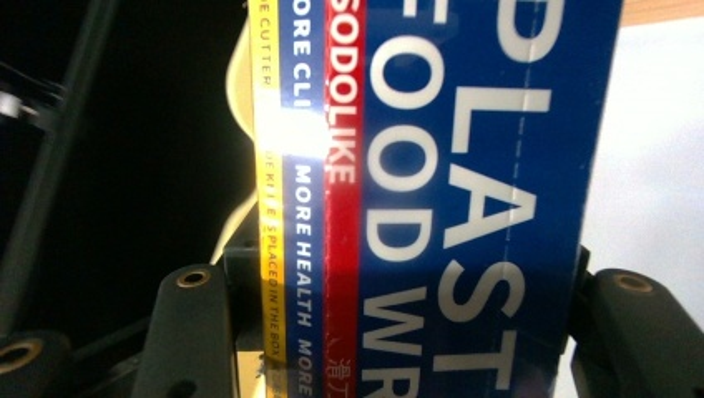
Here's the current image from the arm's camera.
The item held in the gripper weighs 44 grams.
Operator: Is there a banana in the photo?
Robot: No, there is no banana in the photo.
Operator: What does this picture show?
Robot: A dark gripper is holding a blue, red and yellow box of plastic food wrap, with a dark area on the left and a white surface on the right.
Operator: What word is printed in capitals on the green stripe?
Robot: The stripe is red, not green, and the word on it is SODOLIKE.
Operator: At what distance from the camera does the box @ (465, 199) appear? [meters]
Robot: 0.063
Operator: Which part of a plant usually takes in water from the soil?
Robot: The roots
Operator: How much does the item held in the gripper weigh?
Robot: It weighs 44 grams.
